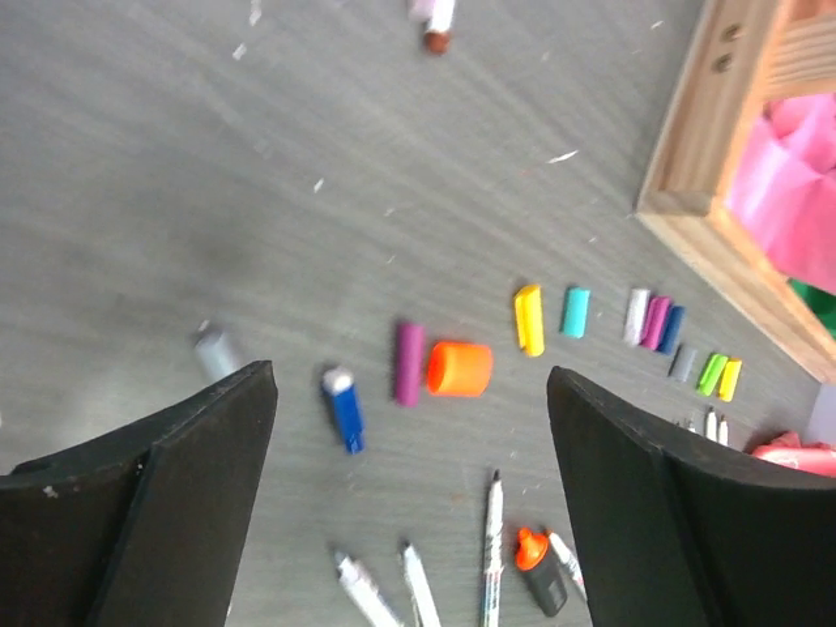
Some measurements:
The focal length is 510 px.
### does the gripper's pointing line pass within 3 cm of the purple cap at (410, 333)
nope

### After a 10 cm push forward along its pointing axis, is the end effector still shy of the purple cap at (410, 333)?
nope

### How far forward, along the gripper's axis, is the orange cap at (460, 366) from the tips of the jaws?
6.4 cm forward.

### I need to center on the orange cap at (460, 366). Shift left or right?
Easy: right.

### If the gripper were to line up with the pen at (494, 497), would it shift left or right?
Should be right.

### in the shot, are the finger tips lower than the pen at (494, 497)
Nope.

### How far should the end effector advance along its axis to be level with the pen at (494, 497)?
3.1 cm from the fingertips.

